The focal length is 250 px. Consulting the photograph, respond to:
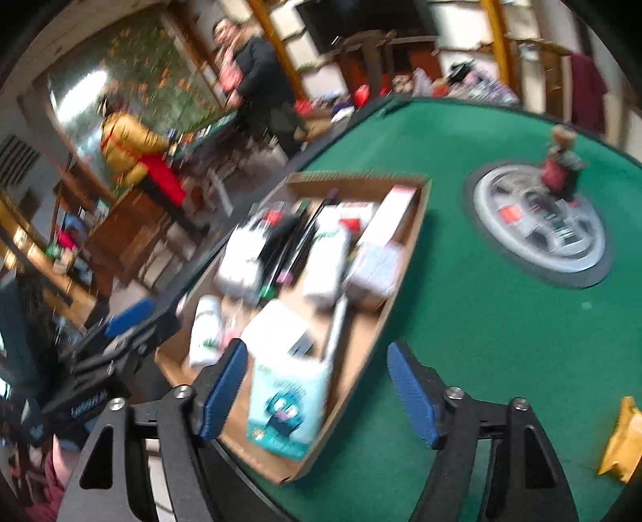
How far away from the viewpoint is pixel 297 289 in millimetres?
243

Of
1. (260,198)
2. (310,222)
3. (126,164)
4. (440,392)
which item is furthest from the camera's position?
(126,164)

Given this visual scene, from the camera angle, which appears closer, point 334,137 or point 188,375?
point 188,375

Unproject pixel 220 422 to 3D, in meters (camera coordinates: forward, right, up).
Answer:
(0.070, -0.033, -0.050)

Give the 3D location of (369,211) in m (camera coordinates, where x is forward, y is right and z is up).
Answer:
(0.231, 0.051, 0.065)

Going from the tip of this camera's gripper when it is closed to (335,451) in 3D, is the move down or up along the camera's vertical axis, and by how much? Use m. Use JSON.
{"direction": "down", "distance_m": 0.088}

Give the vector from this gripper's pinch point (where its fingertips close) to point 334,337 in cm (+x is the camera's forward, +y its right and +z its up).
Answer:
(5.7, 1.3, -1.0)

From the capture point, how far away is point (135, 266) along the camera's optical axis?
1375 millimetres

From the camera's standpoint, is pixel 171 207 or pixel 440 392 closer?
pixel 440 392

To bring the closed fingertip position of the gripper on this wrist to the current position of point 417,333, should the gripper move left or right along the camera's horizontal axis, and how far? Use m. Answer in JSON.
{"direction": "right", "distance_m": 0.078}

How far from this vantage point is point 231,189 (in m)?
2.422

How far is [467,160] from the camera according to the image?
0.281 meters

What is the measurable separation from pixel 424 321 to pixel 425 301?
0.018m

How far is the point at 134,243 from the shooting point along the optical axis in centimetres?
149.6

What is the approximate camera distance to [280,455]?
0.492 feet

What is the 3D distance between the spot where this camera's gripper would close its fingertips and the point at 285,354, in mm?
59

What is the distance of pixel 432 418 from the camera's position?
60 millimetres

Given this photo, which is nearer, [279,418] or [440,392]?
[440,392]

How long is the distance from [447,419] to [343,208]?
216 millimetres

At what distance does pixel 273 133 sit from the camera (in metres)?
1.321

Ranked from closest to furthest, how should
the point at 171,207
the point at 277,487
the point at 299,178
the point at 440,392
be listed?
the point at 440,392 < the point at 277,487 < the point at 299,178 < the point at 171,207

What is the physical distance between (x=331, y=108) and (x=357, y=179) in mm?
2283

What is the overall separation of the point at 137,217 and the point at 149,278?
84.9 cm

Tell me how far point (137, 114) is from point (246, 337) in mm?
3126

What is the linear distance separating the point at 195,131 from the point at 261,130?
185.9 cm

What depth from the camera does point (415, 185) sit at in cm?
23.7

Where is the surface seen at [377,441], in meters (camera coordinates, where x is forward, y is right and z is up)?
(0.141, 0.042, -0.114)
